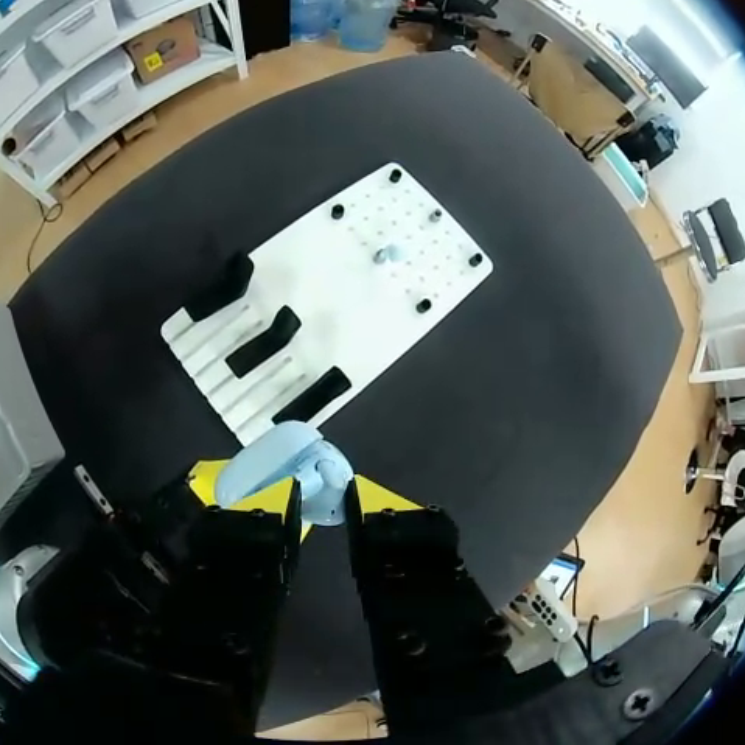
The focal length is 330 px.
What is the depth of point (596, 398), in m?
0.308
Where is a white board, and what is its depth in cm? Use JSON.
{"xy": [356, 305], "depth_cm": 28.7}
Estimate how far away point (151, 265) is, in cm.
28.2
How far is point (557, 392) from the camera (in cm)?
30.4
